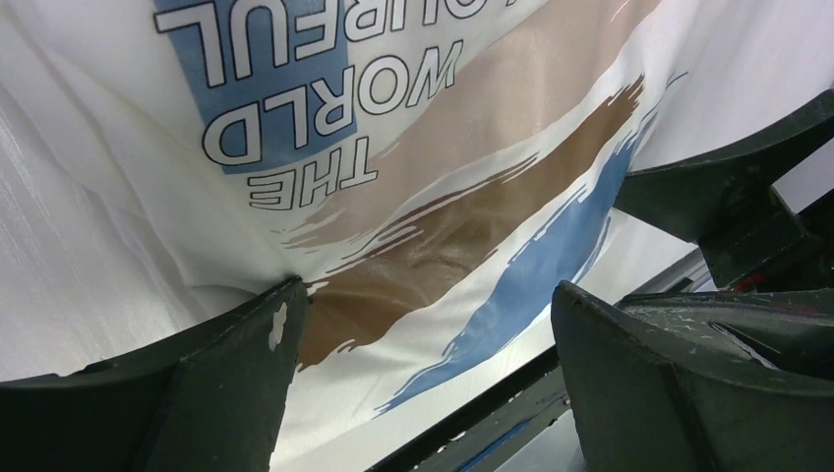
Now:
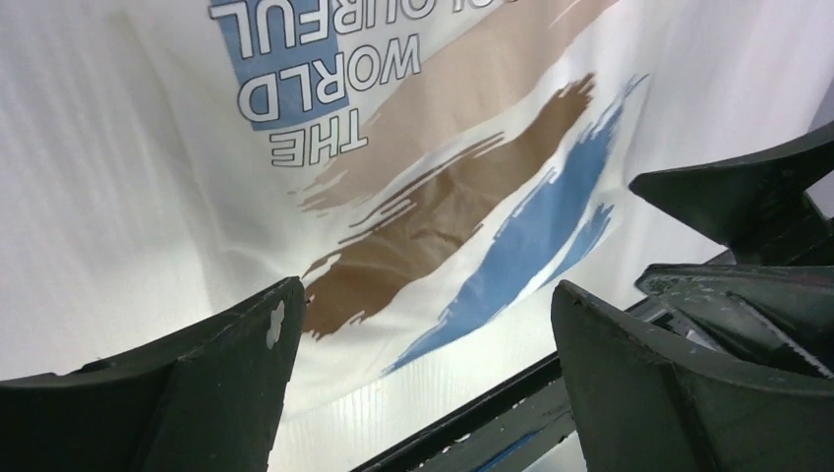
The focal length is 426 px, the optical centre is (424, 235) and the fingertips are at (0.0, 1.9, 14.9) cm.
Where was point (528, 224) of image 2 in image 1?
[550, 247]
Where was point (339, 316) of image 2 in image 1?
[328, 342]
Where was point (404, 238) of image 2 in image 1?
[405, 267]
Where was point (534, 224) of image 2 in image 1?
[557, 246]
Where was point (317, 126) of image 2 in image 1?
[313, 164]
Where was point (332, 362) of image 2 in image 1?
[318, 399]
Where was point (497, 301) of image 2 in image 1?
[510, 329]
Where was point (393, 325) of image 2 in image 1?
[389, 358]
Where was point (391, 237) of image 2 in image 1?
[389, 265]
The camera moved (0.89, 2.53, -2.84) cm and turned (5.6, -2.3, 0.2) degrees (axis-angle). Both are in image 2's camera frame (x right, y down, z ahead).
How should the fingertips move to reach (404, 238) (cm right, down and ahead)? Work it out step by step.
Match in image 1: (405, 267)
Lens distortion: small
Corrected for the turn = (405, 267) rotated by (-5.6, 2.3, -0.2) degrees = (422, 309)
Disparity in y = 309 − 238 = 71 px
Pixels from centre = 309 − 235 = 74 px
Depth = (focal length × move down − pixels from centre × move ahead) ÷ disparity = (426 × 2.53 − 74 × (-2.84)) ÷ 71 = (1077.78 − (-210.16)) ÷ 71 = 1287.94 ÷ 71 = 18.1 cm
Right of the camera = (x − centre x) × depth ÷ focal length = (404 − 424) × 18.1 ÷ 426 = -0.8 cm
Down from the camera = (y − centre y) × depth ÷ focal length = (238 − 235) × 18.1 ÷ 426 = 0.1 cm
From the fingertips = (right, down, depth) − fingertips = (-0.8, 0.1, 18.1) − (0.0, 1.9, 14.9) = (-0.8, -1.8, 3.2) cm
Between the fingers? no
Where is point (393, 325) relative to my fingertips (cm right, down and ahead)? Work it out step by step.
Match in image 1: (389, 358)
Lens distortion: small
Corrected for the turn = (389, 358) rotated by (-5.6, 2.3, -0.2) degrees = (406, 404)
Disparity in y = 404 − 325 = 79 px
Pixels from centre = 404 − 235 = 169 px
Depth = (focal length × move down − pixels from centre × move ahead) ÷ disparity = (426 × 2.53 − 169 × (-2.84)) ÷ 79 = (1077.78 − (-479.96)) ÷ 79 = 1557.74 ÷ 79 = 19.7 cm
Right of the camera = (x − centre x) × depth ÷ focal length = (393 − 424) × 19.7 ÷ 426 = -1.4 cm
Down from the camera = (y − centre y) × depth ÷ focal length = (325 − 235) × 19.7 ÷ 426 = 4.2 cm
From the fingertips = (right, down, depth) − fingertips = (-1.4, 4.2, 19.7) − (0.0, 1.9, 14.9) = (-1.4, 2.3, 4.8) cm
Between the fingers? no
